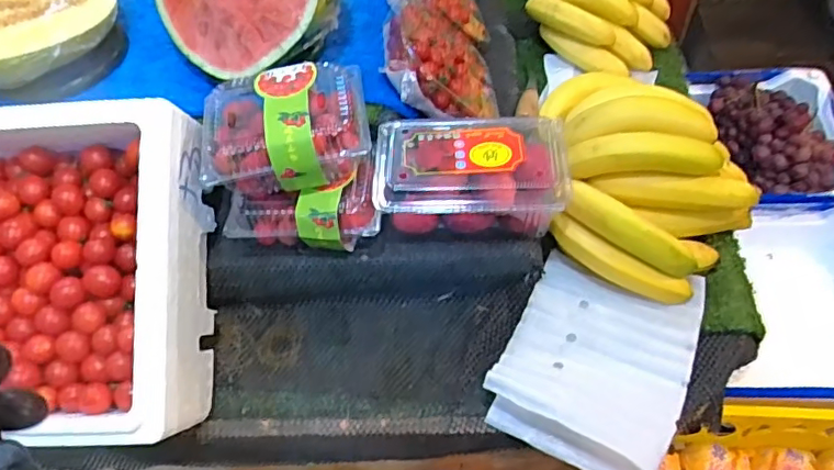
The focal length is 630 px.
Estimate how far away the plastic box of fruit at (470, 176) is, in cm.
60.5
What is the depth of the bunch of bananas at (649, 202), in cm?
63.1
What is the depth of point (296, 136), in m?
0.542
